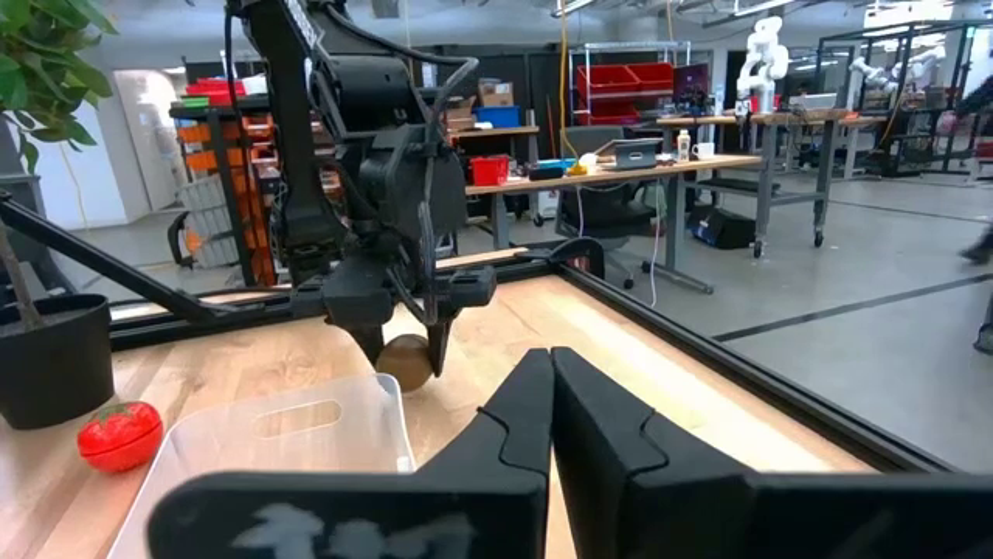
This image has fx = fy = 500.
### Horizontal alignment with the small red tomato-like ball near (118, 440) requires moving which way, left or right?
Left.

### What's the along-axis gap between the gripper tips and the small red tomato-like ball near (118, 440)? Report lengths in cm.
21.6 cm.

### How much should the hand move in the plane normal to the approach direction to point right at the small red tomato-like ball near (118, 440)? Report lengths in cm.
30.2 cm left; 19.1 cm down.

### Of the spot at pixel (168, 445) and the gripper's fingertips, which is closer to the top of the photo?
The gripper's fingertips.

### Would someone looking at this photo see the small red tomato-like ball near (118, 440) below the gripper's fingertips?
Yes.

